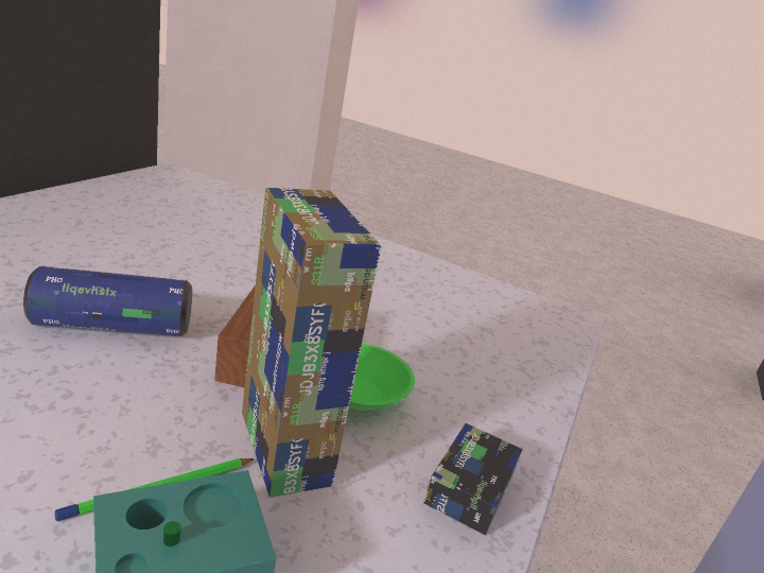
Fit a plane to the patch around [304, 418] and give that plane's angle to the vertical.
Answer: 0 degrees
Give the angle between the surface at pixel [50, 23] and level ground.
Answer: 90 degrees
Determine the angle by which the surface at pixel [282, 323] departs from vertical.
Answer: 0 degrees
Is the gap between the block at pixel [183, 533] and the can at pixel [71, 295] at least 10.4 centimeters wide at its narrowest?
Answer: Yes
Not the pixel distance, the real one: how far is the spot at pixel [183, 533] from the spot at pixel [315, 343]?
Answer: 12.7 centimeters
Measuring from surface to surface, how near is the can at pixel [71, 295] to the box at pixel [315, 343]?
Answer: 10.8 centimeters
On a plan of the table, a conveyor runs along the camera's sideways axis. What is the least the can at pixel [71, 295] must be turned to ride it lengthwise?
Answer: 8 degrees
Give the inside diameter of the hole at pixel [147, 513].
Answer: 2.2 centimeters
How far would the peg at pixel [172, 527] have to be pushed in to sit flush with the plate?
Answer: 0.9 centimeters
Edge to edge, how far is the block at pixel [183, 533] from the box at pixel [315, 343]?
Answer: 2.4 centimeters
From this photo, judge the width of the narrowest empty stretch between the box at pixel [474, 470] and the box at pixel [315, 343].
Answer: 6.7 centimeters
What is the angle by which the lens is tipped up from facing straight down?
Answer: 64 degrees
